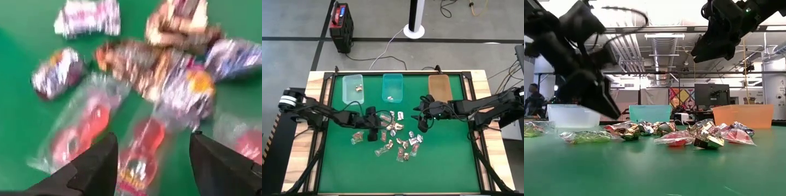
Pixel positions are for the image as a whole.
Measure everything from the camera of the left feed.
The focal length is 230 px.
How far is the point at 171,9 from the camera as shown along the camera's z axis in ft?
0.510

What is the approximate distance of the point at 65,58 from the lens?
0.161 metres

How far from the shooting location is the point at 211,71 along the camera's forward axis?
0.139 metres

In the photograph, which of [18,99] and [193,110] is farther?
[18,99]

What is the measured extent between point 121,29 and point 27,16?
3.53 inches

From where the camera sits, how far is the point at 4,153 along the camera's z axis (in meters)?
0.156

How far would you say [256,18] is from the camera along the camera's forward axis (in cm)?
15.9

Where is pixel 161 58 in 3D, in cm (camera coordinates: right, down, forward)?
(1.9, -2.5, 15.0)

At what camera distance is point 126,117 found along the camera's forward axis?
5.84 inches

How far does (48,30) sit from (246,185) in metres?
0.183

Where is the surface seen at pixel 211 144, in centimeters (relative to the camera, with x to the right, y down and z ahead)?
(3.2, 1.8, 9.1)

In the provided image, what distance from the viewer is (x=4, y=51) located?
0.637 ft

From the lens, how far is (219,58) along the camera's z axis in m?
0.140

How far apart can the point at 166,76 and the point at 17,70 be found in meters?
0.116

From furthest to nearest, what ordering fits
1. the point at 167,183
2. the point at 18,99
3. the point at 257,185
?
1. the point at 18,99
2. the point at 167,183
3. the point at 257,185

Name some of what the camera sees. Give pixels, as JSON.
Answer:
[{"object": "red clear-wrapped candy", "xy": [142, 159]}]

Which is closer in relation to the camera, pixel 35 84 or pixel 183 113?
pixel 183 113

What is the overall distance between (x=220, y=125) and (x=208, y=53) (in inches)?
1.73
